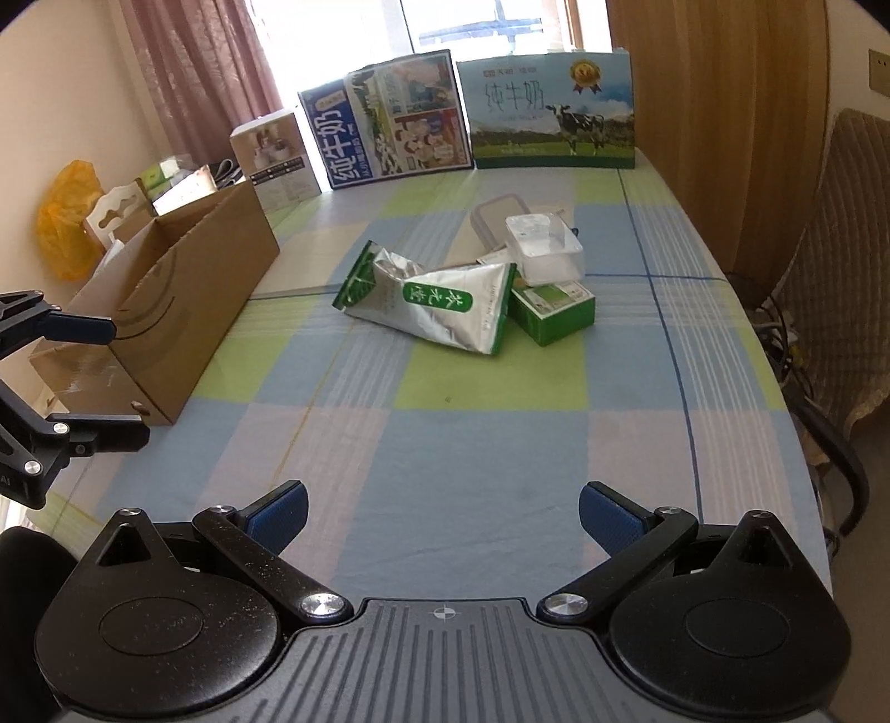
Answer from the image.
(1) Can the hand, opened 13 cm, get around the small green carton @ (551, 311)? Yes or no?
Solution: Yes
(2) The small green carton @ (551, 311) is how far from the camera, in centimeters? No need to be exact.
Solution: 32 cm
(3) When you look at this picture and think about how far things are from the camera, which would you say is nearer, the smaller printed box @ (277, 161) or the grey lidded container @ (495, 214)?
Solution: The grey lidded container
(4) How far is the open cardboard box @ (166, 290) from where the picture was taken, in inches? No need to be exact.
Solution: 14 in
